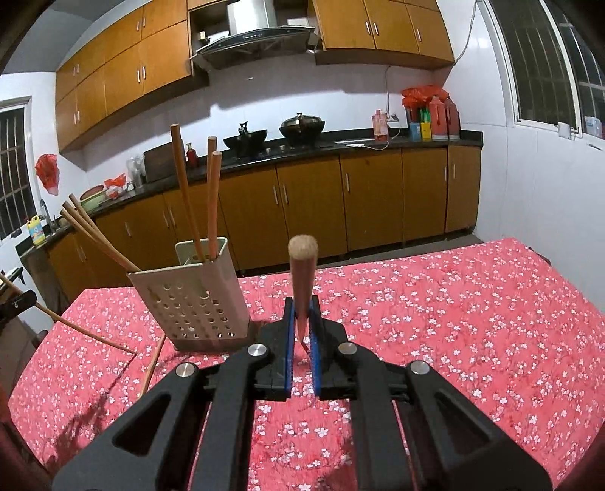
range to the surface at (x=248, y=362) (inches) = 2.8
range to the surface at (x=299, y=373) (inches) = 9.8
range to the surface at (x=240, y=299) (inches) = 11.4
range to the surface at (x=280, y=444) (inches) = 6.5
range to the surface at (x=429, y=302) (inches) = 12.4
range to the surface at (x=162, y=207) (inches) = 52.8
